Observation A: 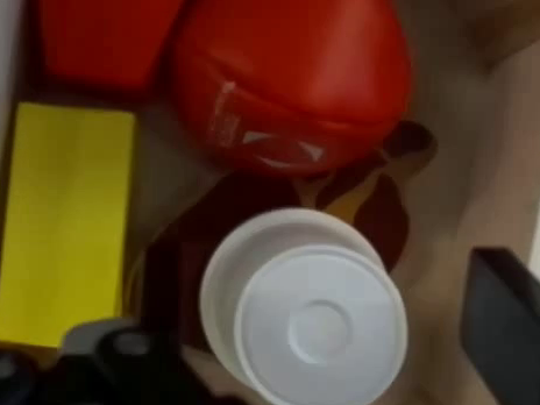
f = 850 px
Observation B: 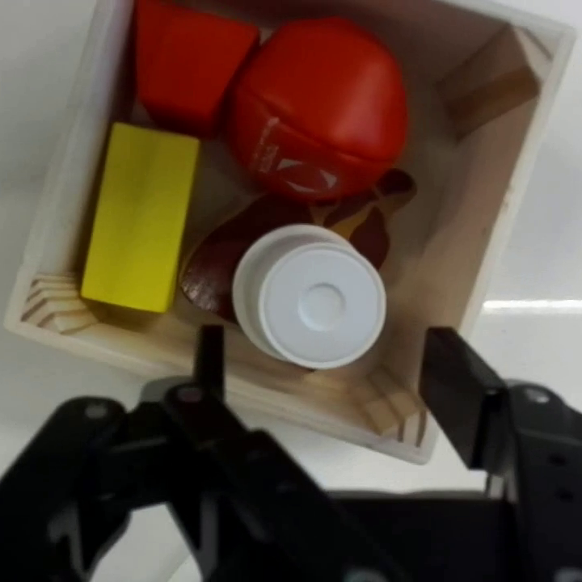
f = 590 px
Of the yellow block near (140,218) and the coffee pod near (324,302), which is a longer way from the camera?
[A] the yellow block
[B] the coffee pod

[A] the yellow block

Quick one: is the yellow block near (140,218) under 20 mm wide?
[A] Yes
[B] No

[B] No

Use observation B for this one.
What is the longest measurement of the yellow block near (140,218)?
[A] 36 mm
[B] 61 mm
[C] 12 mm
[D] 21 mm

[B] 61 mm

